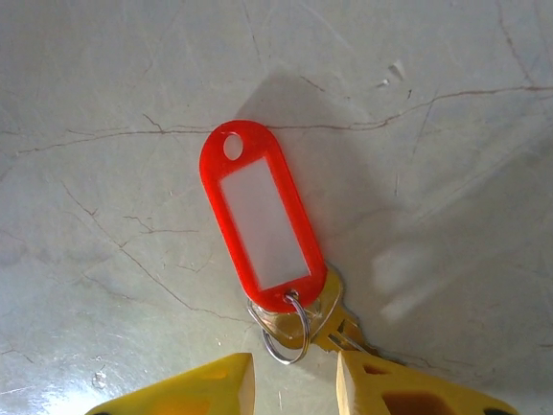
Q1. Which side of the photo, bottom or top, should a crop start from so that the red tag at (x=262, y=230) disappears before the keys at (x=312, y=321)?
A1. Top.

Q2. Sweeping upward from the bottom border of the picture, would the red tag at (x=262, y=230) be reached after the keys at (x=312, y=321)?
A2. Yes.

